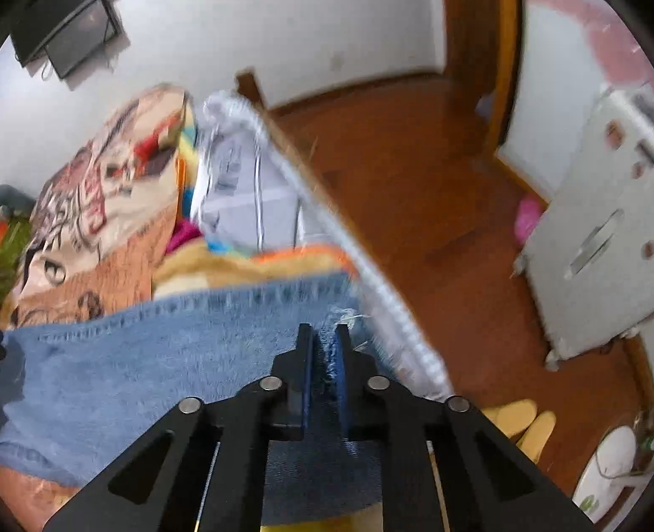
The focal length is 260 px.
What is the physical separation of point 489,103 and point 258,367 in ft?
5.160

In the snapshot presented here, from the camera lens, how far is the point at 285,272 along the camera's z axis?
227 millimetres

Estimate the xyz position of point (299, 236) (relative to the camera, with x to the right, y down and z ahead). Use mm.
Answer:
(-28, -30, 262)

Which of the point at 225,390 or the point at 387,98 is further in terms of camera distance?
the point at 387,98

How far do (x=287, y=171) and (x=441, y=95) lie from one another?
1.610 meters

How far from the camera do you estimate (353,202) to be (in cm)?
94.7

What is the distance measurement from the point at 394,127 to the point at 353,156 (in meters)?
0.322

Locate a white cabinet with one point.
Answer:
(601, 252)

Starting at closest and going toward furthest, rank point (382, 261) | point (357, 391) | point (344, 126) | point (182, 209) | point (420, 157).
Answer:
point (357, 391)
point (182, 209)
point (382, 261)
point (420, 157)
point (344, 126)

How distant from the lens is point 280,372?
0.085 meters

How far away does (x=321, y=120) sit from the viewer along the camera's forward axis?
50.98 inches

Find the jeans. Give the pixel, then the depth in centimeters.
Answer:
(159, 361), 13.7 centimeters

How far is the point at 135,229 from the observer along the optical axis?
0.890 ft

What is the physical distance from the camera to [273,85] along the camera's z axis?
1.251m

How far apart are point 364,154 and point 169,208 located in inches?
38.41

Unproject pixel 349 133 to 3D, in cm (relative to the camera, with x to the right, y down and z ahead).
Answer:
(11.6, -67.2, 118.8)

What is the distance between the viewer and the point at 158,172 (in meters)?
0.335

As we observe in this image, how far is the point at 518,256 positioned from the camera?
66.4cm

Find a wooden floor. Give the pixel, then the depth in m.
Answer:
(433, 201), 0.883 m
